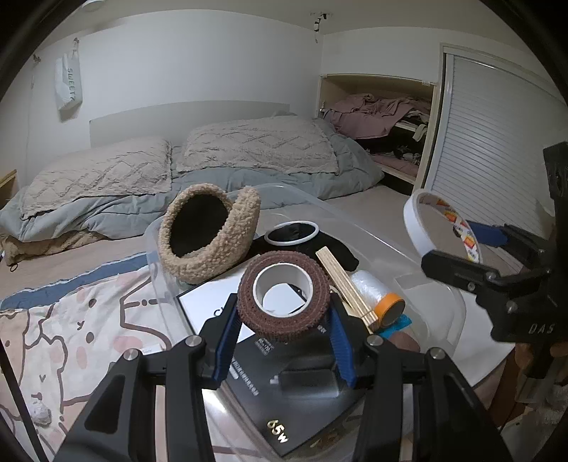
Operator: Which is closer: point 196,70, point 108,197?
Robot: Point 108,197
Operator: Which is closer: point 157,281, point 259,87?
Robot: Point 157,281
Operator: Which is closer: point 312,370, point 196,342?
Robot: Point 196,342
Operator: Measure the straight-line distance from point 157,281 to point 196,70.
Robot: 113.3cm
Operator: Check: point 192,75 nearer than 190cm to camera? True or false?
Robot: True
